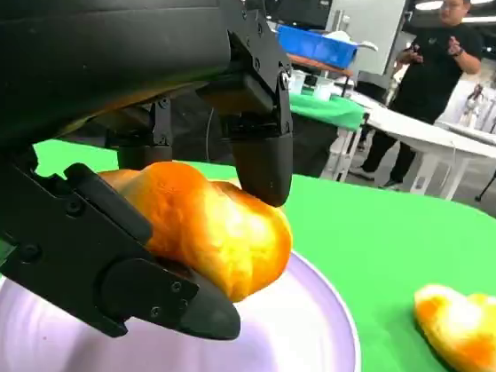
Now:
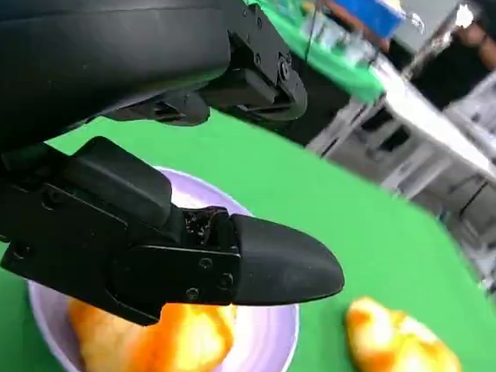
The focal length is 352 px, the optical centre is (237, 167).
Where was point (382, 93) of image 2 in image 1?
[365, 114]
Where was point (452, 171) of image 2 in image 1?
[468, 182]
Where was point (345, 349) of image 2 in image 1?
[430, 350]
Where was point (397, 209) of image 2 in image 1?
[426, 205]
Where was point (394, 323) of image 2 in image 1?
[477, 302]
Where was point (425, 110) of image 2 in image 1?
[415, 123]
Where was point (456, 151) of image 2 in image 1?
[465, 149]
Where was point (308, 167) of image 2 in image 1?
[315, 189]
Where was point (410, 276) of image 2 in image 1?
[470, 261]
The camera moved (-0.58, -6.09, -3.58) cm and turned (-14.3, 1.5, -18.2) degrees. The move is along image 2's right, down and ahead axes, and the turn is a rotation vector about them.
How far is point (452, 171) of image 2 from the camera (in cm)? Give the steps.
In image 1: (468, 182)
Lens distortion: small
Corrected for the turn = (468, 182) rotated by (14.3, -1.5, 18.2) degrees = (452, 165)
Disparity in y = 165 - 171 = -6 px, too small to triangulate
Depth: about 416.1 cm
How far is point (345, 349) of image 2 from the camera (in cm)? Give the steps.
In image 1: (430, 350)
Lens distortion: small
Corrected for the turn = (430, 350) rotated by (14.3, -1.5, 18.2) degrees = (353, 291)
Disparity in y = 291 - 349 = -58 px
Pixels from centre = 291 - 167 = 124 px
Depth = (focal length * move down - pixels from centre * move ahead) / disparity = (352 * (-6.09) - 124 * (-3.58)) / (-58) = (-2143.68 - (-443.92)) / (-58) = -1699.76 / (-58) = 29.3 cm
